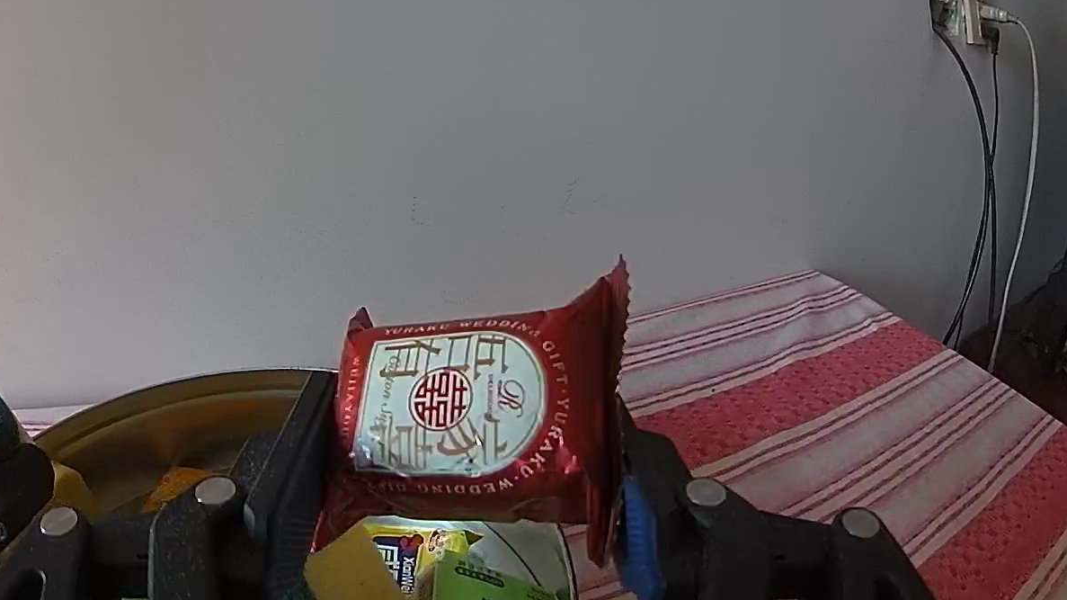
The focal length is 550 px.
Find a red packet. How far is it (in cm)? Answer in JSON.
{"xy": [492, 418], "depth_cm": 9.1}
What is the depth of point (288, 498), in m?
0.076
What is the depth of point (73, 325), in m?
0.335
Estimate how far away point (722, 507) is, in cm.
6.9
